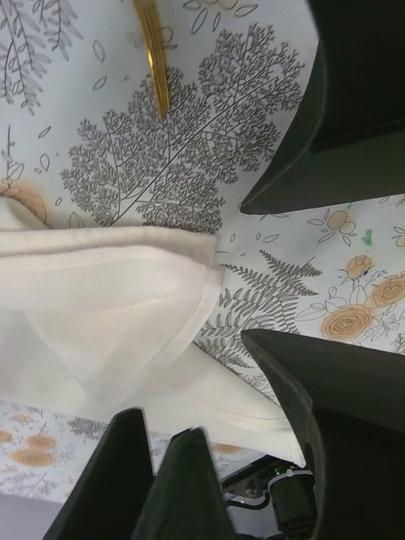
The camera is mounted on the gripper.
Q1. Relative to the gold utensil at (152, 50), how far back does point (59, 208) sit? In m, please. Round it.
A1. approximately 0.04 meters

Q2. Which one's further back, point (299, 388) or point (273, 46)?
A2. point (273, 46)

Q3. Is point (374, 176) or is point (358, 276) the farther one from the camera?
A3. point (358, 276)

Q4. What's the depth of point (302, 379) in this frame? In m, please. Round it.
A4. approximately 0.08 meters

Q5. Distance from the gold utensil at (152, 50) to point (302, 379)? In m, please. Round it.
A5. approximately 0.14 meters

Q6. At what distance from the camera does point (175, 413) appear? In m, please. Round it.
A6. approximately 0.32 meters

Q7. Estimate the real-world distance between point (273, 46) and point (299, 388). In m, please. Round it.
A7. approximately 0.14 meters

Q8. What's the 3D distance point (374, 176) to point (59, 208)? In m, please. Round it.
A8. approximately 0.16 meters

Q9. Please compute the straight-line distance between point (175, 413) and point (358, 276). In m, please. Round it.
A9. approximately 0.21 meters

